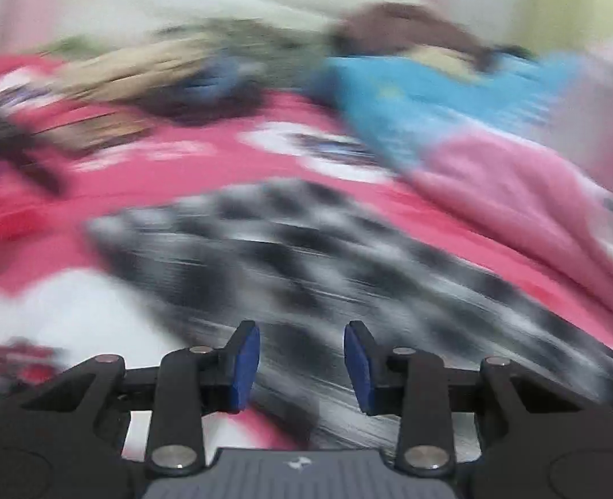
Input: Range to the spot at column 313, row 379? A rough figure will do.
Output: About 19 cm from the camera.
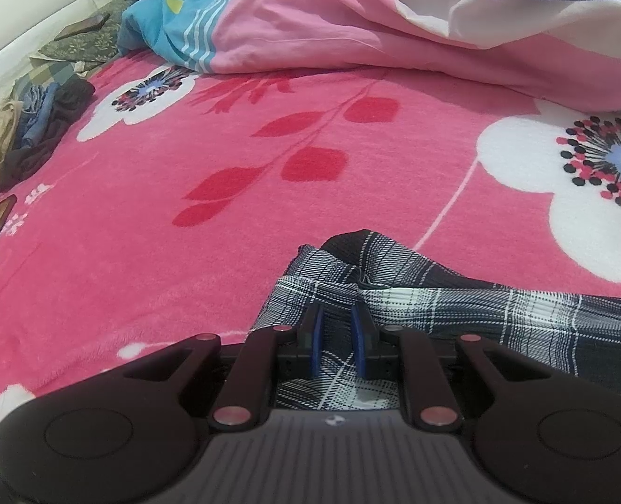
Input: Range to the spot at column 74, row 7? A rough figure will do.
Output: About 67 cm from the camera.
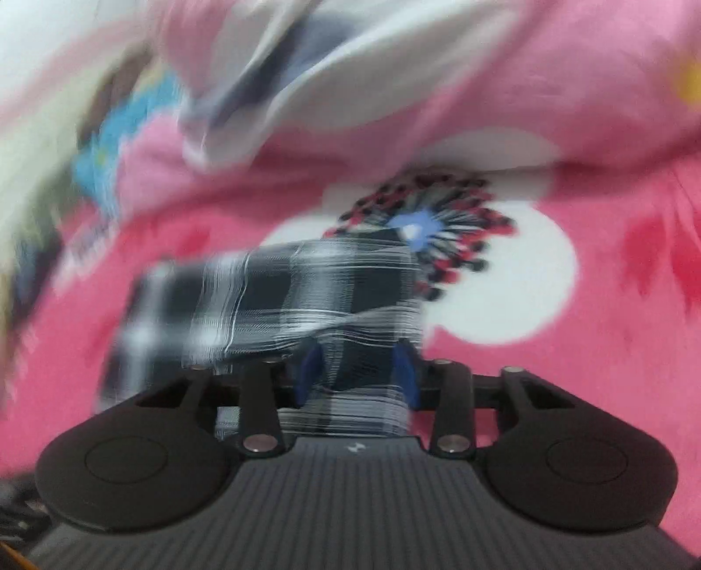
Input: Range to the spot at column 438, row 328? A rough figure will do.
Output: About 19 cm from the camera.
